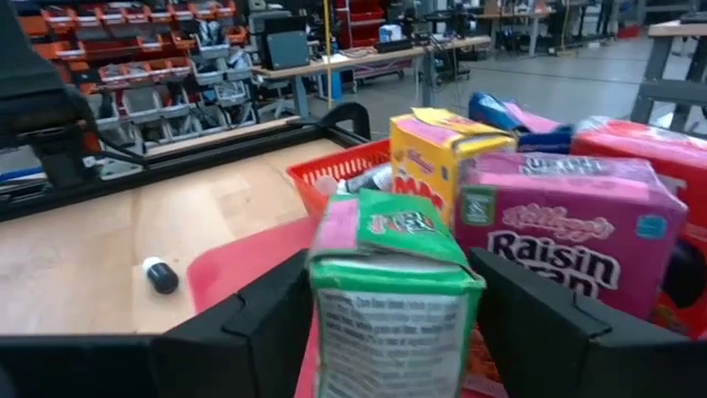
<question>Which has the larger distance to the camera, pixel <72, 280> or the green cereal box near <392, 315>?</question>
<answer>pixel <72, 280></answer>
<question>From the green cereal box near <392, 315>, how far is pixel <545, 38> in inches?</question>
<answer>279</answer>
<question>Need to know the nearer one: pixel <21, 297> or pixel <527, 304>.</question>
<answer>pixel <527, 304></answer>
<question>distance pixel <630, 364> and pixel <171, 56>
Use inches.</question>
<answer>87</answer>
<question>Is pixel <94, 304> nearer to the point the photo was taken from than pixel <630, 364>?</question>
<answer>No</answer>
